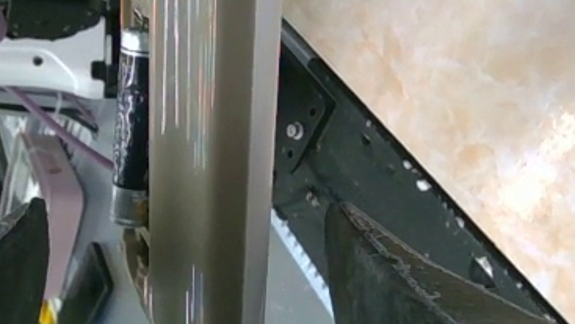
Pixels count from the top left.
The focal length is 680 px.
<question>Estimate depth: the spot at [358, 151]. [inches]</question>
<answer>About 19 in</answer>
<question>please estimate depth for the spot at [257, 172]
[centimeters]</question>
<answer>About 12 cm</answer>
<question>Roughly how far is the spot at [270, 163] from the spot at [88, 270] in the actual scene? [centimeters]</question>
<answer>About 77 cm</answer>
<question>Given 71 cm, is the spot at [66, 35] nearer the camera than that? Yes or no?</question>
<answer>Yes</answer>
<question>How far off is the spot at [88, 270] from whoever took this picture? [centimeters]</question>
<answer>About 84 cm</answer>
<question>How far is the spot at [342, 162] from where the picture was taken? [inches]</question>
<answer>About 20 in</answer>
